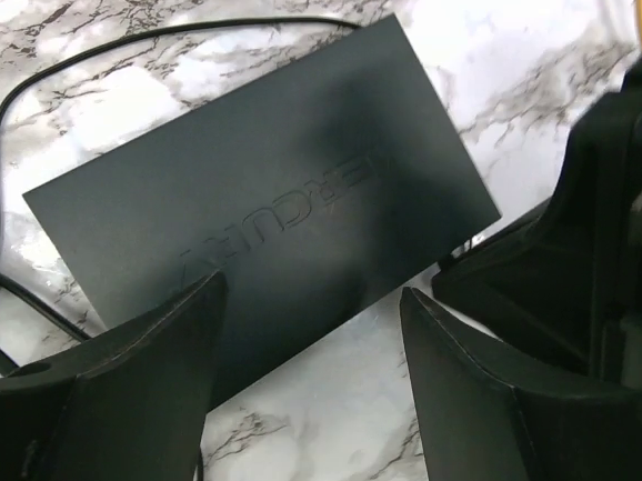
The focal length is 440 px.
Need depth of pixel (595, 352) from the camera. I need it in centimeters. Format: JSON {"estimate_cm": 12.1}
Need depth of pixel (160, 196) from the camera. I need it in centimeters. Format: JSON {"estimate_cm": 15.6}
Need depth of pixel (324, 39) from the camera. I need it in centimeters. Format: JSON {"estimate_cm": 19.9}
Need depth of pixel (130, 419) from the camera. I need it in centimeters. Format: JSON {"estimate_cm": 8.1}
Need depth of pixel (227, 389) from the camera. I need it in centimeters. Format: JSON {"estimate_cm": 15.9}
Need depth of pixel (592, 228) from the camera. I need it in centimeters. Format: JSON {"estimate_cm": 11.0}
